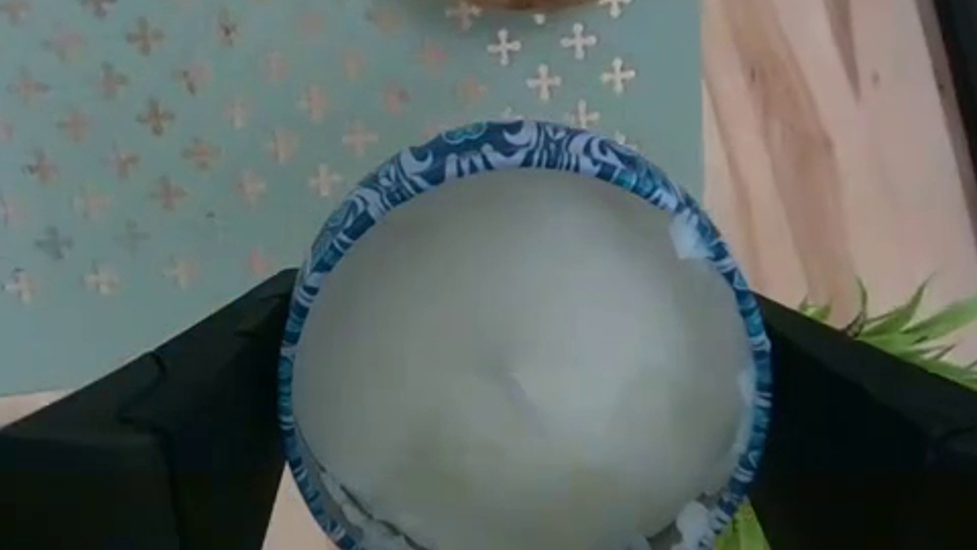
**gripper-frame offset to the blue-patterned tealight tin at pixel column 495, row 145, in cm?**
0.4cm left, 3.4cm up and 2.4cm back from the fingertips.

